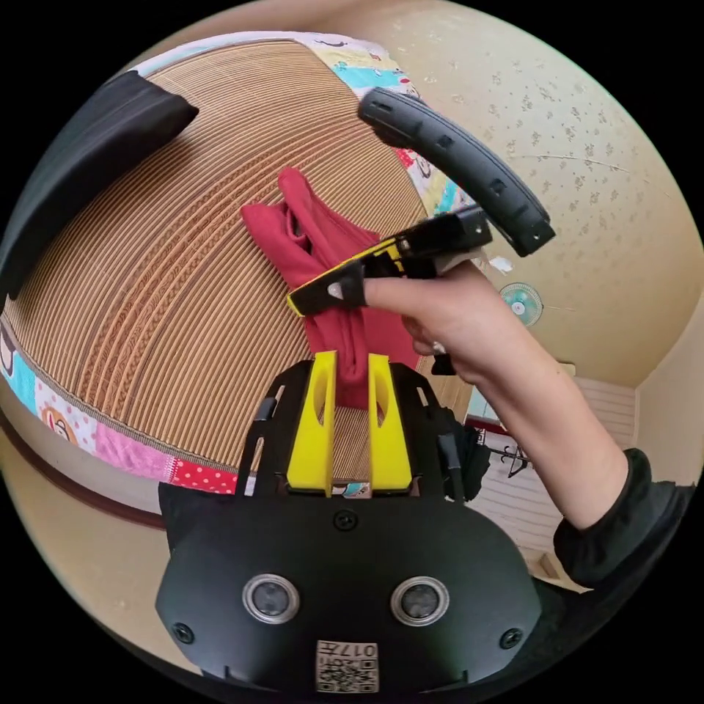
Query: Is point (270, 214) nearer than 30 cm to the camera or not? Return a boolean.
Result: True
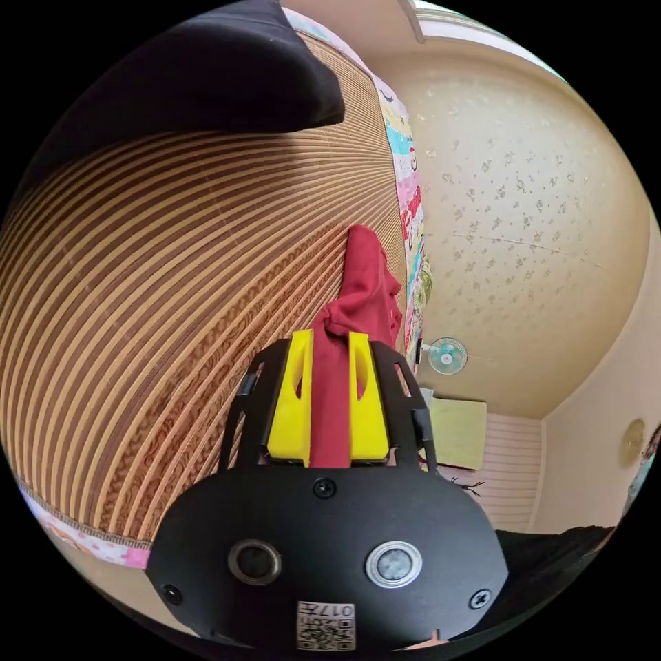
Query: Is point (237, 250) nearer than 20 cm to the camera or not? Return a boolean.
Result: True
